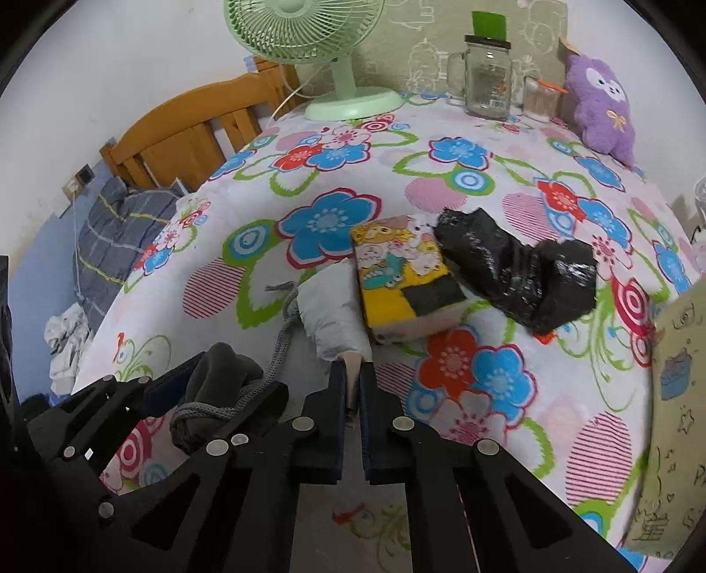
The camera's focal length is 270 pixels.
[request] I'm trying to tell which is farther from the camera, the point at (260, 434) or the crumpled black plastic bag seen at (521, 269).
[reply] the crumpled black plastic bag seen at (521, 269)
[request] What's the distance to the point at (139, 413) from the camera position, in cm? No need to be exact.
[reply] 9 cm
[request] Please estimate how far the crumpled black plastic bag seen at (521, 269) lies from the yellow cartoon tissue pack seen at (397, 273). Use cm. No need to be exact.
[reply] 7 cm
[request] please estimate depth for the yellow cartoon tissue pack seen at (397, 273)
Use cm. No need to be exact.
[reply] 14 cm
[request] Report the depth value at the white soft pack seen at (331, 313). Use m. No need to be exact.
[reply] 0.13 m
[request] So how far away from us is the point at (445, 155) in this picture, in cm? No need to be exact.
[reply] 25 cm
